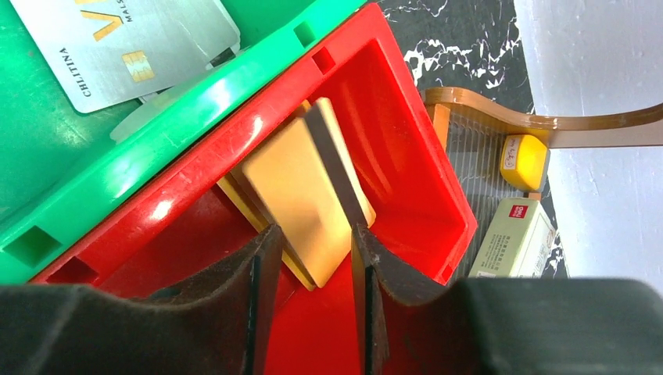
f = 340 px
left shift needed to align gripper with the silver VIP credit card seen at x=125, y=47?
Yes.
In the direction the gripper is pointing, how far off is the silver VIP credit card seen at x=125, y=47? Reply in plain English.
The approach depth from the fingertips to the silver VIP credit card seen at x=125, y=47 is about 49 mm.
